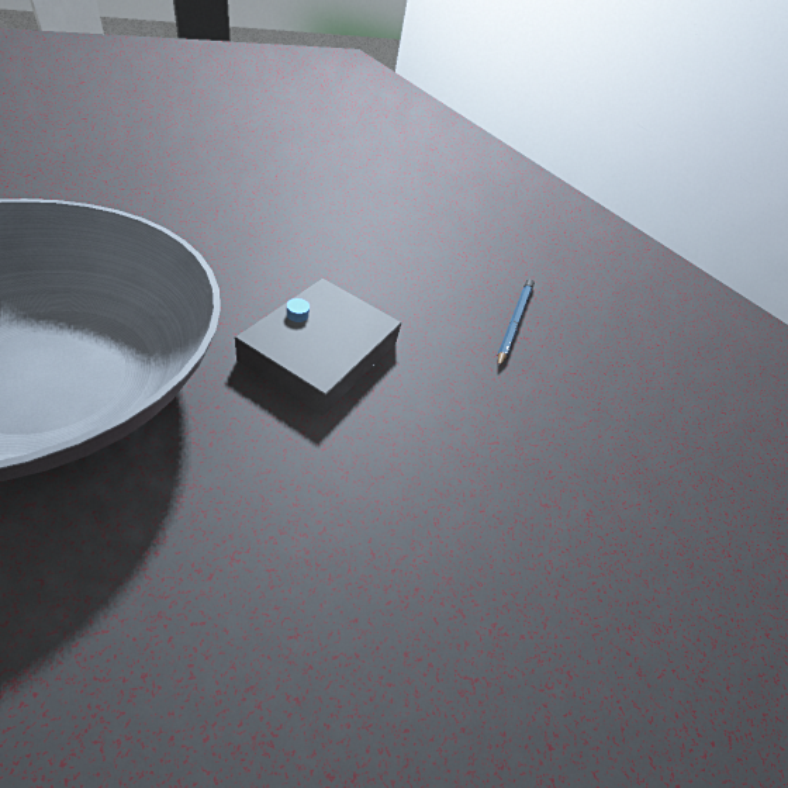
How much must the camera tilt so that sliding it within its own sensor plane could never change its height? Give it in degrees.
42 deg.
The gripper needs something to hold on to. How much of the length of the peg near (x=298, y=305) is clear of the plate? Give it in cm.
0.7 centimetres.
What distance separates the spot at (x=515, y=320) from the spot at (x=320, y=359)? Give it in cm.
15.7 centimetres.
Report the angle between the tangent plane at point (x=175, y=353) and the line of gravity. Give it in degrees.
47 deg.
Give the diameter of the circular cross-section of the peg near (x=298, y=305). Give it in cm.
1.3 centimetres.
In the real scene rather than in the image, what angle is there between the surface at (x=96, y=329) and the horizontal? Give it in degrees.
6 deg.
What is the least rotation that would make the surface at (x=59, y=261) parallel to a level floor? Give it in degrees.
52 deg.
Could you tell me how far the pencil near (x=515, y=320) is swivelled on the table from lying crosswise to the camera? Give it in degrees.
67 deg.
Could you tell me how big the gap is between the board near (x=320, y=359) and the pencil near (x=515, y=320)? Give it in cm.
6.9 centimetres.
